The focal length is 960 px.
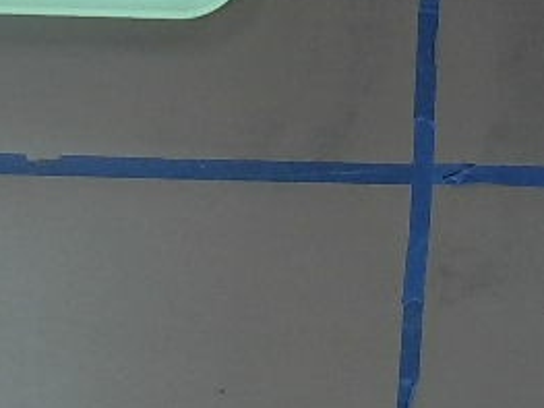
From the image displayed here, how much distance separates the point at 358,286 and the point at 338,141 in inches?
2.77

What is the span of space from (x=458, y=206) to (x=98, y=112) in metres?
0.18

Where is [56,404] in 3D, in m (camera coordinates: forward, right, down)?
(0.457, -0.105, 0.098)

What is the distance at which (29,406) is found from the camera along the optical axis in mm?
456

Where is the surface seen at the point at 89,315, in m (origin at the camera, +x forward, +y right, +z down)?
(0.456, -0.088, 0.054)

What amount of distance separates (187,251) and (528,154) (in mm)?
170

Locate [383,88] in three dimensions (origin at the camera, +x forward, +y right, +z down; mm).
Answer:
(462, 52, -54)

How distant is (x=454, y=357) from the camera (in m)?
0.47

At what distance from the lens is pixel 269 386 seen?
1.529 feet

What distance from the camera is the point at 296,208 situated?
462mm

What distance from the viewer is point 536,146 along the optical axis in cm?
47.0

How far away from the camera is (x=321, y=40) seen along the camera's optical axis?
45.8 centimetres

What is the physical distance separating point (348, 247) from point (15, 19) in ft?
0.62

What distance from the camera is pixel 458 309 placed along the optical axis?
472 mm

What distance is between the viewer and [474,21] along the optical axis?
46.3 centimetres

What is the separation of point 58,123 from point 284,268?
0.417 ft

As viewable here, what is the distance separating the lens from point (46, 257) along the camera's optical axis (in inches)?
17.81
